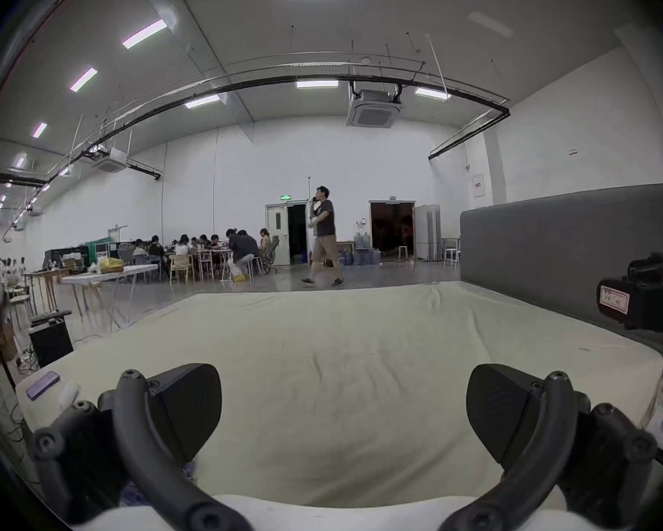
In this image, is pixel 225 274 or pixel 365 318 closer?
pixel 365 318

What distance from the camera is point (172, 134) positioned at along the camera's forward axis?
5873mm

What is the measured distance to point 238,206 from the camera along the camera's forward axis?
6880mm

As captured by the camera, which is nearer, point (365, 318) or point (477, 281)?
point (365, 318)

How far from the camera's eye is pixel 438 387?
1.360ft

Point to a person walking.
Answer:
(323,238)

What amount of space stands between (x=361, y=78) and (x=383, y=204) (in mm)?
4807

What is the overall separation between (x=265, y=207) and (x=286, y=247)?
4.958 feet

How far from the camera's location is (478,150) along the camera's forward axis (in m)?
6.103

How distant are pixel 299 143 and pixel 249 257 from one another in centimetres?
448.7

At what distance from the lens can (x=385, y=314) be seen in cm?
93.3

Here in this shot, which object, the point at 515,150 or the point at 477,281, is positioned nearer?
the point at 477,281

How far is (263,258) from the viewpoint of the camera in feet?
18.258

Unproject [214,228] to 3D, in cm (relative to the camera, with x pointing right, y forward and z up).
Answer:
(-408.8, 692.3, 124.5)

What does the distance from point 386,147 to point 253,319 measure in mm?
7700

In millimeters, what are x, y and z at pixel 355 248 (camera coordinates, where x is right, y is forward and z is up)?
(761, 6791, 528)

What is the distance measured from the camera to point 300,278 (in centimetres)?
481.5

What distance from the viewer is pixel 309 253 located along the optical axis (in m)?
7.154
